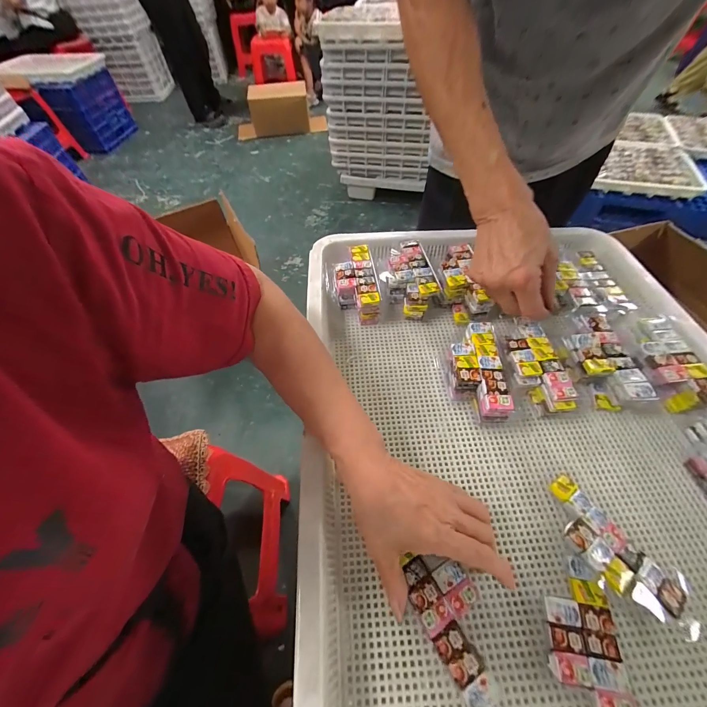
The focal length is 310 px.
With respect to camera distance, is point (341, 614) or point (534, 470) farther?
point (534, 470)

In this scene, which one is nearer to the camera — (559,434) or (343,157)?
(559,434)

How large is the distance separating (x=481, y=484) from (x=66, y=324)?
359 millimetres

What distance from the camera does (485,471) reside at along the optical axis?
331 mm

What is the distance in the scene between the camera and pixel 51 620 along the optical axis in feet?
0.579

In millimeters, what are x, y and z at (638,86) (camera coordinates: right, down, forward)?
(397, -372, 434)

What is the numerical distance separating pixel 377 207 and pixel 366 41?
758mm

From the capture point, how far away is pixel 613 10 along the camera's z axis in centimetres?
33.1

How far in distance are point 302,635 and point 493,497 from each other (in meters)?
0.209

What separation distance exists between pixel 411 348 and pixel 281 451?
31.68 inches

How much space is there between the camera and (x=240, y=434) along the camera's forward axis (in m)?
1.100

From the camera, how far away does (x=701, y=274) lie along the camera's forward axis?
1.109 m

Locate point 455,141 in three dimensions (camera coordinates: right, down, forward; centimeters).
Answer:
(11.5, -23.9, 35.1)

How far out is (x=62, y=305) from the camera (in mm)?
159

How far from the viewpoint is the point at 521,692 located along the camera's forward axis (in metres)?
0.234

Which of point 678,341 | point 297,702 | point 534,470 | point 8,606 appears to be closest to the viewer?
point 8,606

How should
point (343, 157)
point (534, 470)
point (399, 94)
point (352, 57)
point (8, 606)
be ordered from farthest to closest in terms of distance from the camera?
point (343, 157)
point (399, 94)
point (352, 57)
point (534, 470)
point (8, 606)

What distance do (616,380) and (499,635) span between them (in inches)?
11.01

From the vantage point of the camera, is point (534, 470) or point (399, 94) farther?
point (399, 94)

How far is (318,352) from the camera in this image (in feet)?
1.017

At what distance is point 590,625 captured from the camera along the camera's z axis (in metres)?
0.248

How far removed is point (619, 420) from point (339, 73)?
5.552 feet

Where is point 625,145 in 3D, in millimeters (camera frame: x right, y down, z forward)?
(1672, -1278, 1917)
